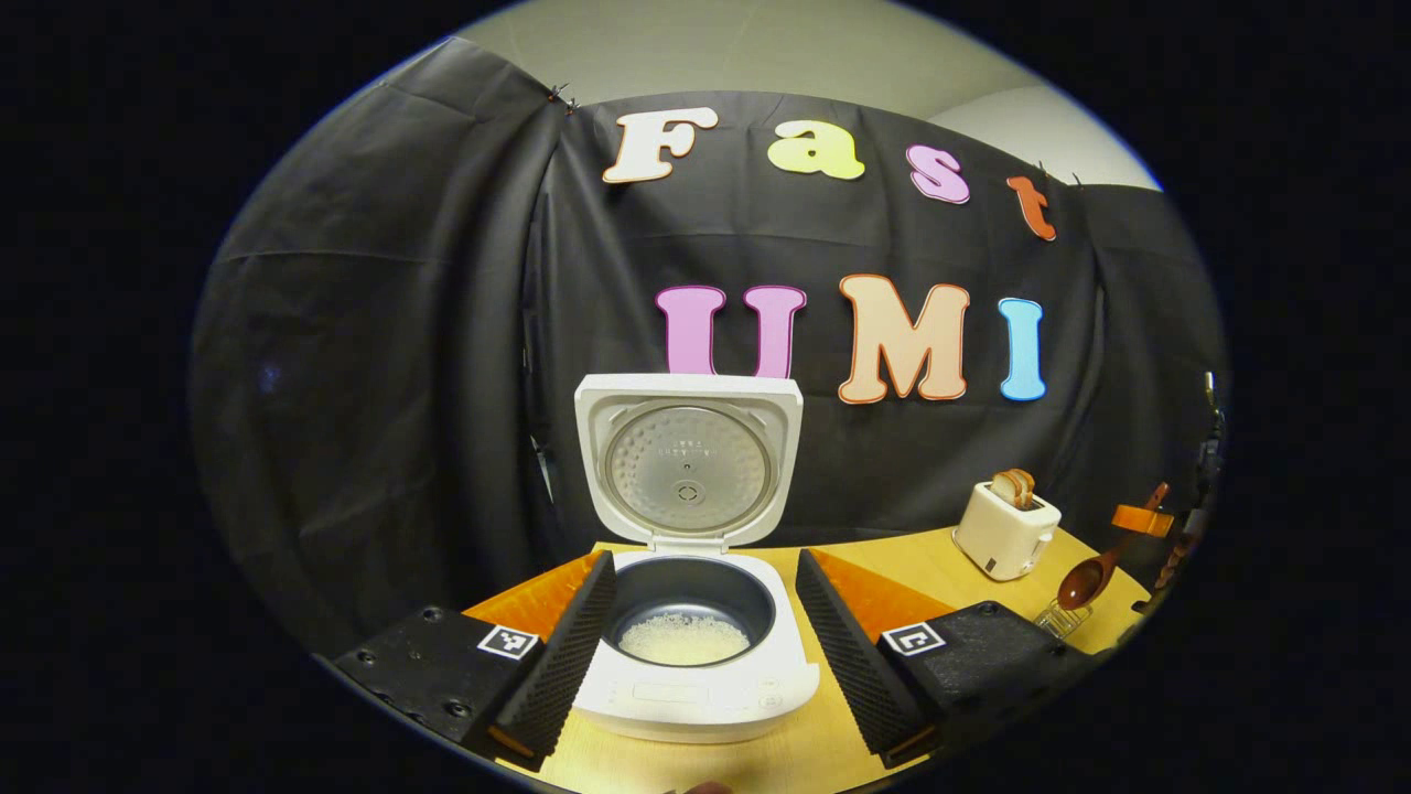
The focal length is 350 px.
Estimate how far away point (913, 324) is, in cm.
61.9
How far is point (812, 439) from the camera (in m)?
0.708
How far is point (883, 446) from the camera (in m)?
0.690
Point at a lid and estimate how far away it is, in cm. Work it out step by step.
Pixel: (688, 437)
Opposite edges: (583, 458), (792, 465)
Size in the image = sqrt((792 - 583)**2 + (465 - 458)**2) = 209 px
True size ~ 22.0 cm
Depth = focal length * true size / size in the image = 350 * 22.0 / 209 = 36.8 cm
